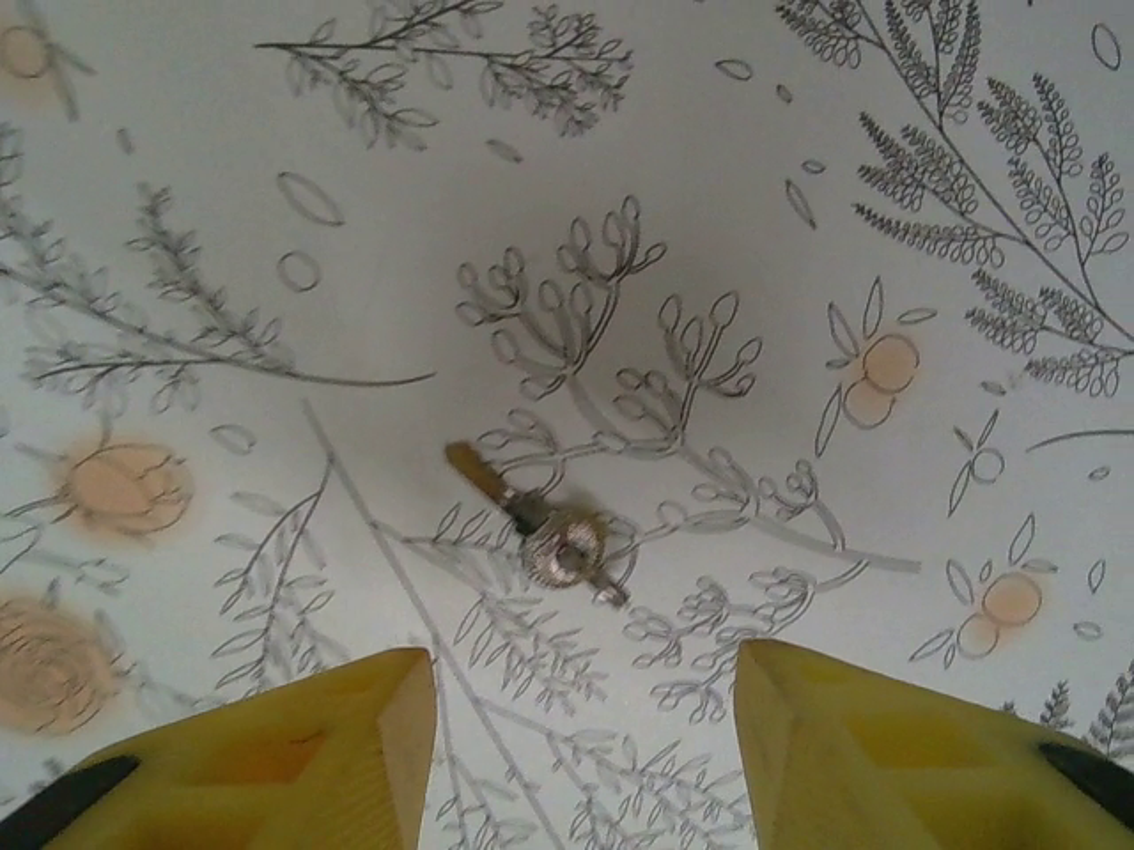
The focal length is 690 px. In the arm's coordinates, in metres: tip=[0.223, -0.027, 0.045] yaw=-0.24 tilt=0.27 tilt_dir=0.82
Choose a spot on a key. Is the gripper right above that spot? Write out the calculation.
Key: at (541, 526)
Where the gripper would land: (560, 573)
Offset right in the picture ~ -0.003 m
Offset up in the picture ~ 0.009 m
Picture right, in the arm's axes = (cos(yaw), sin(yaw)) = (cos(-0.24), sin(-0.24)) = (0.971, -0.238)
Picture up, in the arm's axes = (-sin(yaw), cos(yaw)) = (0.238, 0.971)
Move = offset right * picture right + offset up * picture up = -0.003 * (0.971, -0.238) + 0.009 * (0.238, 0.971) = (-0.001, 0.009) m
Target = tip + move = (0.223, -0.027) + (-0.001, 0.009) = (0.222, -0.018) m
Length of the move = sqrt((-0.001)**2 + 0.009**2) = 0.009 m
Lined up (within 0.02 m)? 0.009 < 0.02, so yes
